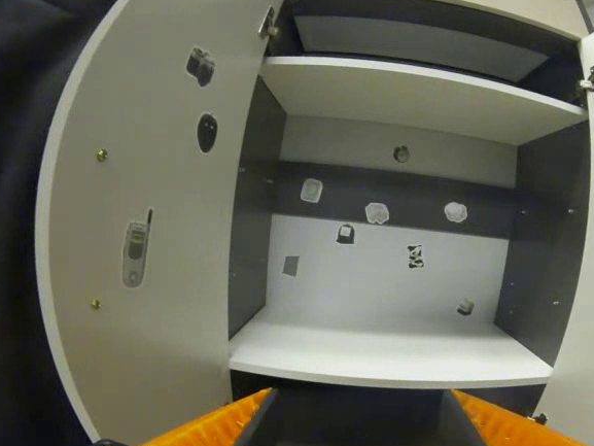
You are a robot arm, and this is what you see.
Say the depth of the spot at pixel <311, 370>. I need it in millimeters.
approx. 366 millimeters
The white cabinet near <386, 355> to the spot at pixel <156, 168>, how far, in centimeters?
approx. 39.0 centimeters
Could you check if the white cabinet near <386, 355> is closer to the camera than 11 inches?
nope
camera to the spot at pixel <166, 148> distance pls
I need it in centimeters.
approx. 23.4 centimeters
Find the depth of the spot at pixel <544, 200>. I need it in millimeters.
approx. 439 millimeters
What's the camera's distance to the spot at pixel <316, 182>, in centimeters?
approx. 63.2 centimeters
